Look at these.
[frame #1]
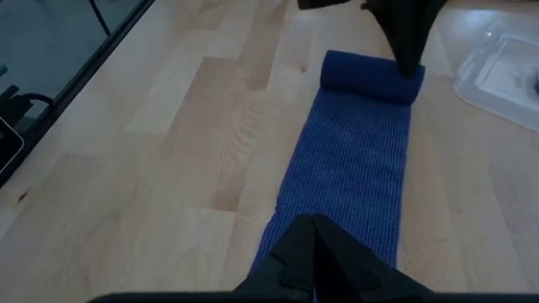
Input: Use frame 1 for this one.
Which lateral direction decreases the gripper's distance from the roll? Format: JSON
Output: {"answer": "right"}
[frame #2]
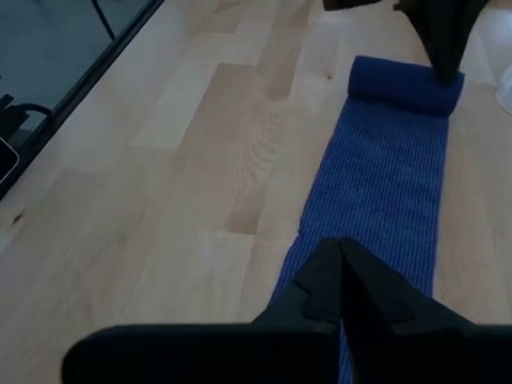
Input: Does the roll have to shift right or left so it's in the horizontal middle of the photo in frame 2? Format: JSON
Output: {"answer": "left"}
